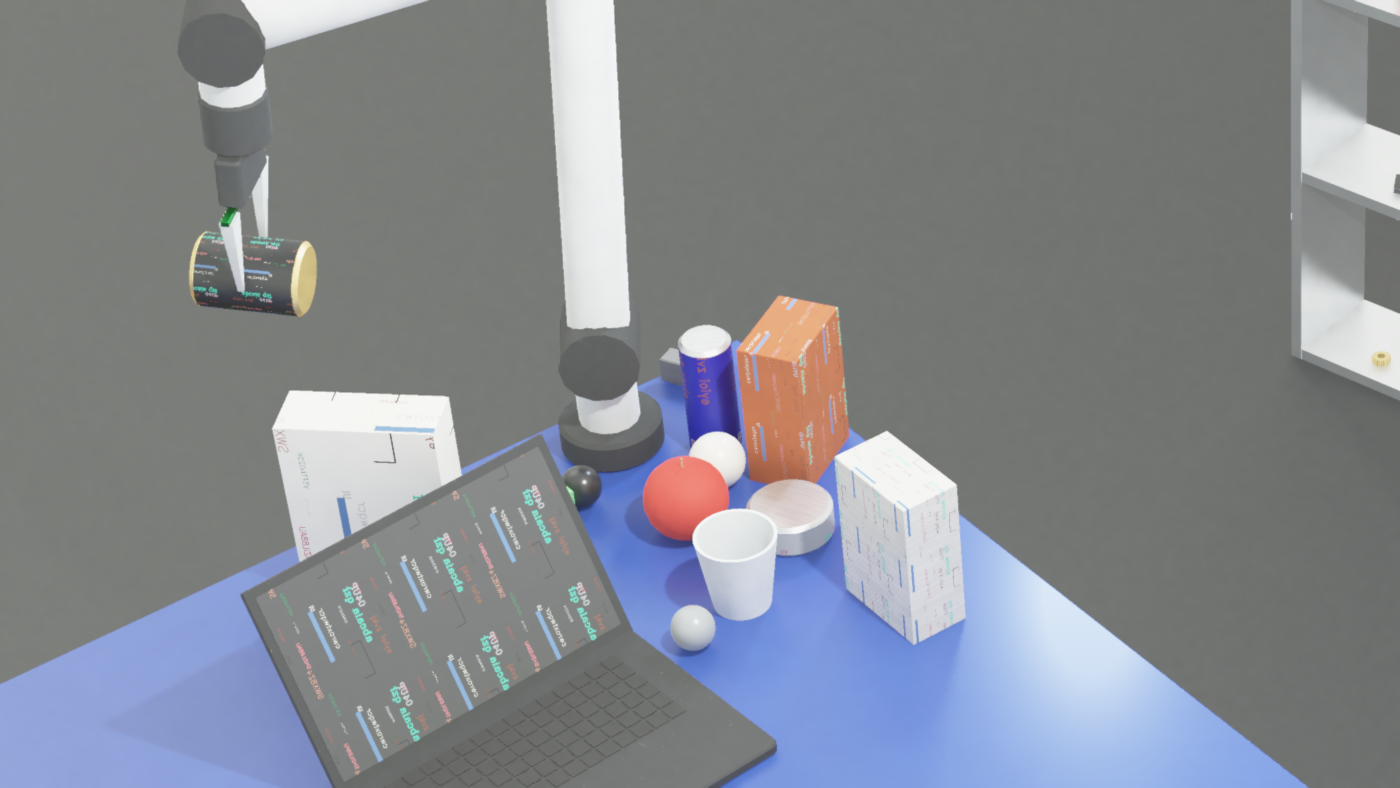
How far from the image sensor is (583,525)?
3.489 m

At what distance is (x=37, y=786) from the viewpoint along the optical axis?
3420 millimetres

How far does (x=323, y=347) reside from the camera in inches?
217.23

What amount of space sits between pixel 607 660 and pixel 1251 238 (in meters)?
2.294

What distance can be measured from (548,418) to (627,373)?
1666mm

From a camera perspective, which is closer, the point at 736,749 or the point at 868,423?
the point at 736,749

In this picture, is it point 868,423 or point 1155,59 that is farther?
point 1155,59

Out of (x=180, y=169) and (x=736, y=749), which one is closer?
(x=736, y=749)

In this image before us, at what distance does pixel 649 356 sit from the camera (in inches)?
213.37

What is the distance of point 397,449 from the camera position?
349.0 centimetres

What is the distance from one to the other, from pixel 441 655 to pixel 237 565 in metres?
1.747

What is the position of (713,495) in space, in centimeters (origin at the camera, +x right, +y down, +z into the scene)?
(1.3, 9.9, 358.4)

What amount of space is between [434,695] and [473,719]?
4.5 centimetres

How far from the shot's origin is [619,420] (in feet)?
12.183

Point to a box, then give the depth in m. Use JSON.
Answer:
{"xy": [900, 537], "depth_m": 3.396}

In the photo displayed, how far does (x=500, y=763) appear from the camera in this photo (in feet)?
11.042

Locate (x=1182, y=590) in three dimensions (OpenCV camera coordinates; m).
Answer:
(0.637, 0.260, 4.875)

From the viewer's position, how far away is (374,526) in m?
3.390
